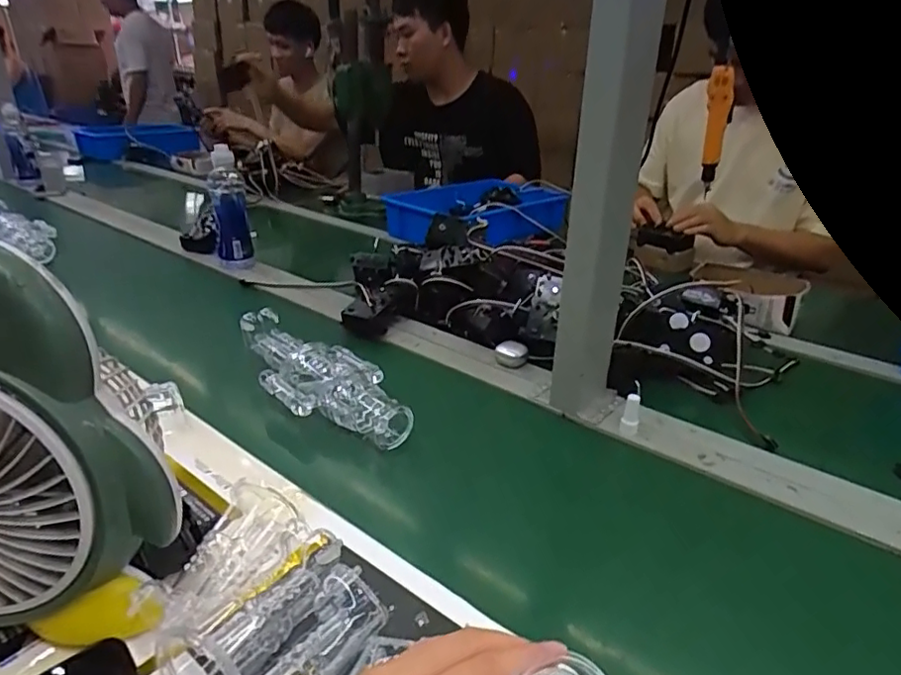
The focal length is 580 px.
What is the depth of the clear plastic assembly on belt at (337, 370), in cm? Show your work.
Edge pixels: (241, 330), (414, 420)
Physical span parallel to the image plane ≈ 24.3 cm
Apparent span = √((414 - 241)² + (420 - 330)²) = 195 px
Distance from the camera = focal length × physical span / apparent span = 580 × 24.3 / 195 = 72.3 cm
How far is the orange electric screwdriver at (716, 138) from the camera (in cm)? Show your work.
Edge pixels: (717, 65), (705, 197)
Physical span parallel to the image plane ≈ 23.4 cm
Apparent span = √((717 - 705)² + (197 - 65)²) = 133 px
Distance from the camera = focal length × physical span / apparent span = 580 × 23.4 / 133 = 102.0 cm
